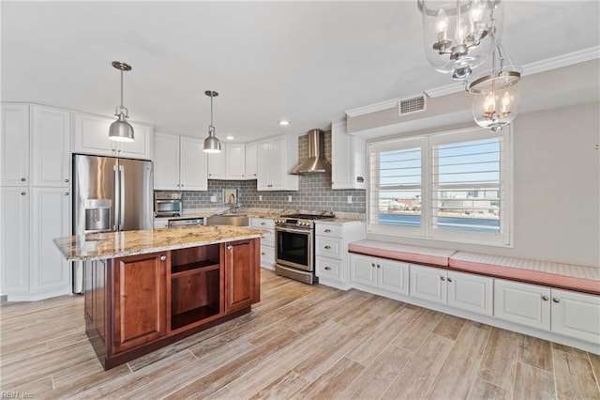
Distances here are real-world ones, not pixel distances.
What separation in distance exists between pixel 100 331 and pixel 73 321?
106 centimetres

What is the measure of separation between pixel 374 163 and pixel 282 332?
270cm

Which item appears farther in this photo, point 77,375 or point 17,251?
point 17,251

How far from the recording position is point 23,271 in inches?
128

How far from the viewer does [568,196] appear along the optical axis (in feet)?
8.51

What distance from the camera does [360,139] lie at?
3971 mm

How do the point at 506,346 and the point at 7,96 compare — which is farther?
the point at 7,96

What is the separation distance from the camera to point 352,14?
1.69 metres

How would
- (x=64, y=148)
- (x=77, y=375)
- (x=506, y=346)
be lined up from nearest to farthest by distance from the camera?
(x=77, y=375) → (x=506, y=346) → (x=64, y=148)

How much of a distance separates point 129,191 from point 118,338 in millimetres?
2522

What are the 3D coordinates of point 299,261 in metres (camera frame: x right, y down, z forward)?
(-0.01, 0.93, 4.04)

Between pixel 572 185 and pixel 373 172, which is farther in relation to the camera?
pixel 373 172

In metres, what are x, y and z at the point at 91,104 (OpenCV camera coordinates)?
(-2.55, -1.16, 3.27)

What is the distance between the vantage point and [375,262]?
134 inches

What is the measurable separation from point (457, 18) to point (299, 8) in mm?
898

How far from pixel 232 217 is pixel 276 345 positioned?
308 cm

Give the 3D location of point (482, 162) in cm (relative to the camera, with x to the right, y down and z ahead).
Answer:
(209, -42, 306)

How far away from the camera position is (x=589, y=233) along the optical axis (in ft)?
8.21

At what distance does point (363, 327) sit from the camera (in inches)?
103

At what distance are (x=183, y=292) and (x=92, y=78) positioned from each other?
2.22 metres

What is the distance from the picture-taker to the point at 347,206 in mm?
4328

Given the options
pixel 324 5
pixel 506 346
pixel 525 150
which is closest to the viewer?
pixel 324 5

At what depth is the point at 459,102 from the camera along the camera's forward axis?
9.02 ft
